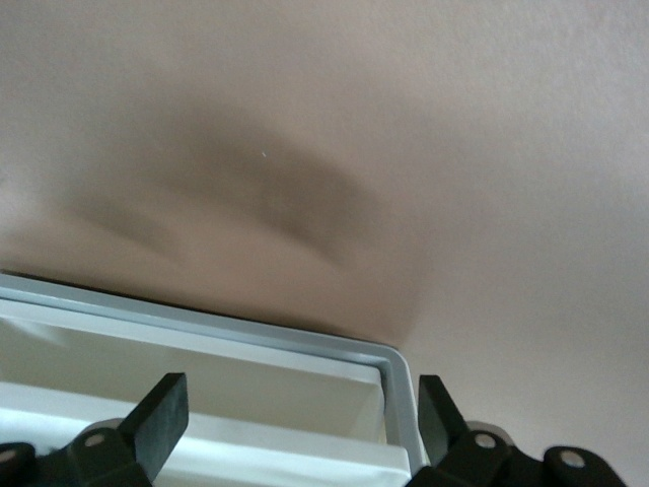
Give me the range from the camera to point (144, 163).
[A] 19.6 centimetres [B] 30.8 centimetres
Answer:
[A] 19.6 centimetres
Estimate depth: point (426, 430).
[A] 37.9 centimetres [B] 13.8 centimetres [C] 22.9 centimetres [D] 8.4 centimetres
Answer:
[B] 13.8 centimetres
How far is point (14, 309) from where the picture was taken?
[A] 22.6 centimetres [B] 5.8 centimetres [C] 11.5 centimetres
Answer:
[A] 22.6 centimetres
